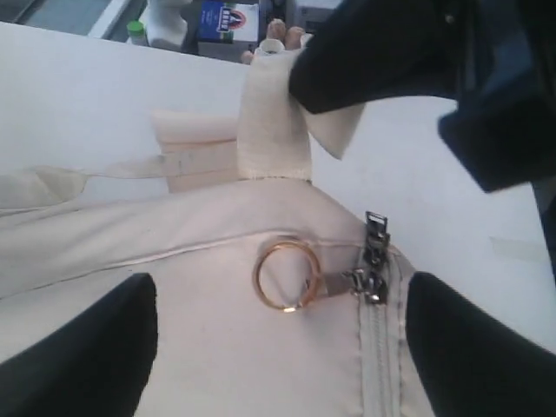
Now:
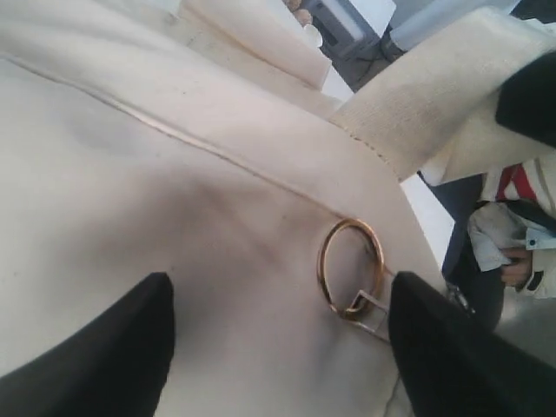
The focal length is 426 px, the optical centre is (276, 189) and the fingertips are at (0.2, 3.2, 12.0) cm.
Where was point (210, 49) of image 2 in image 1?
[191, 158]
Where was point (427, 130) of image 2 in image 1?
[287, 147]
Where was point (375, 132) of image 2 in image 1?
[265, 168]
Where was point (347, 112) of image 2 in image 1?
[242, 168]
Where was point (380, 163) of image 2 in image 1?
[286, 182]
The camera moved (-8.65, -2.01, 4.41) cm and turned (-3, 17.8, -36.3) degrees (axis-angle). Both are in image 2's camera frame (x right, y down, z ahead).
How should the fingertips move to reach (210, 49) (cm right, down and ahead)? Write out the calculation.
Match in image 1: (191, 158)
Lens distortion: small
Without the rotation = (191, 158) rotated by (3, -17.8, 36.3) degrees = (96, 39)
Parallax in x = 96 - 210 = -114 px
Pixels from centre = 96 - 276 = -180 px
Depth = (focal length · move right - pixels from centre · move ahead) / parallax = (426 · (-8.65) - (-180) · 4.41) / (-114) = (-3684.9 - (-793.8)) / (-114) = -2891.1 / (-114) = 25.4 cm
Right of the camera = (x - centre x) · depth / focal length = (210 - 276) · 25.4 / 426 = -3.9 cm
Down from the camera = (y - centre y) · depth / focal length = (49 - 189) · 25.4 / 426 = -8.3 cm
Offset = (right, down, depth) - fingertips = (-3.9, -8.3, 25.4) - (0.2, 3.2, 12.0) = (-4.1, -11.5, 13.4) cm
Between the fingers? no
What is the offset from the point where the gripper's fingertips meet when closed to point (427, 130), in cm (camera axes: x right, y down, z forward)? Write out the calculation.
Match in image 1: (287, 147)
Lens distortion: small
Without the rotation = (287, 147) rotated by (3, -17.8, 36.3) degrees = (191, 98)
Parallax in x = 191 - 427 = -236 px
Pixels from centre = 191 - 276 = -85 px
Depth = (focal length · move right - pixels from centre · move ahead) / parallax = (426 · (-8.65) - (-85) · 4.41) / (-236) = (-3684.9 - (-374.85)) / (-236) = -3310.05 / (-236) = 14.0 cm
Right of the camera = (x - centre x) · depth / focal length = (427 - 276) · 14.0 / 426 = 5.0 cm
Down from the camera = (y - centre y) · depth / focal length = (130 - 189) · 14.0 / 426 = -1.9 cm
Offset = (right, down, depth) - fingertips = (5.0, -1.9, 14.0) - (0.2, 3.2, 12.0) = (4.8, -5.1, 2.0) cm
Between the fingers? no
